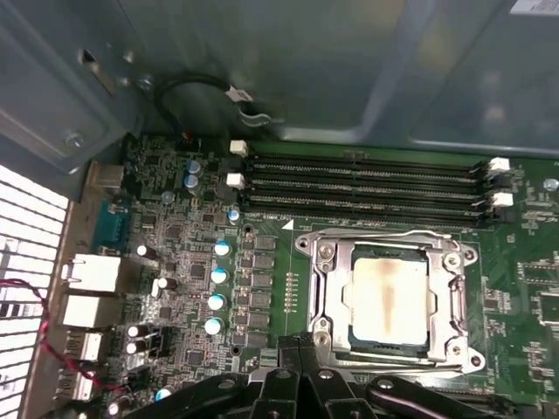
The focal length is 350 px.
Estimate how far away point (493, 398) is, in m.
0.174
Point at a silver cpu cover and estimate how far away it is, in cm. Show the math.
Location: (387, 300)
Endpoints: (309, 301), (464, 304)
Apparent size = sqrt((464 - 309)^2 + (304 - 301)^2) = 155 px
Actual size ≈ 8.2 cm
Distance = focal length * actual size / apparent size = 350 * 8.2 / 155 = 18.5 cm
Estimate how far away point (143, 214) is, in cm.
20.3
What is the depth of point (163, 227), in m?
0.201
